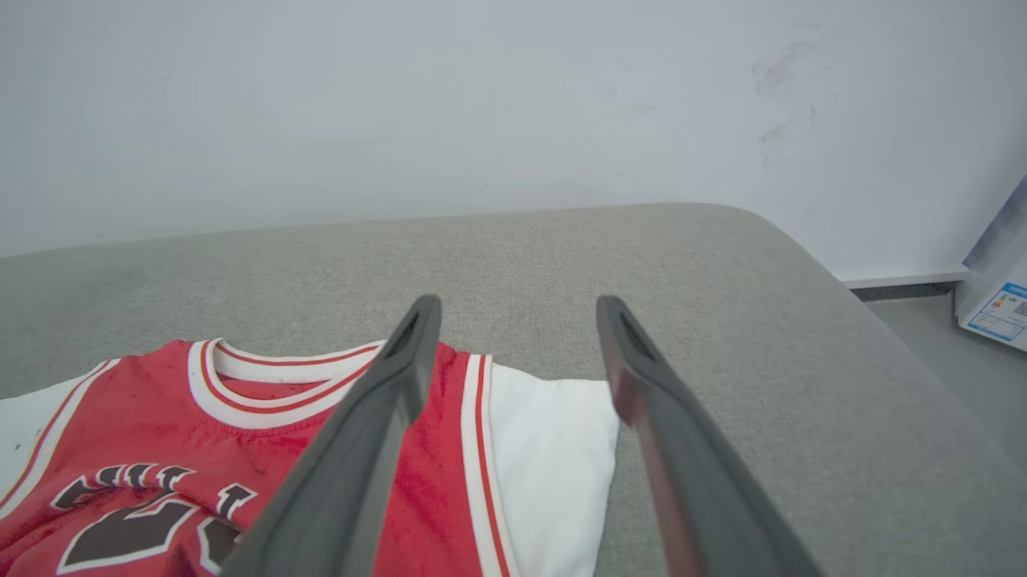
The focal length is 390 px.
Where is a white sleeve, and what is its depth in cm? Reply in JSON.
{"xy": [554, 419], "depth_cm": 23.8}
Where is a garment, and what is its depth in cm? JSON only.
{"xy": [155, 445], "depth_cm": 22.4}
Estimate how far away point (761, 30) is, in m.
0.49
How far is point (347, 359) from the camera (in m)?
0.28
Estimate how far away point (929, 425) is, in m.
0.23
